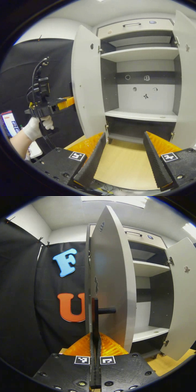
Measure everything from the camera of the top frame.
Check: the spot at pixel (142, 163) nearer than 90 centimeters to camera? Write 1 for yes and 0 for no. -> 1
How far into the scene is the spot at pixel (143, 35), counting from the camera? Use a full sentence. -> The spot at pixel (143, 35) lies at roughly 39.0 centimeters from the camera.
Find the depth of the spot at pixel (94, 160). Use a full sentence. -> The camera depth at the spot at pixel (94, 160) is 7.7 centimeters.
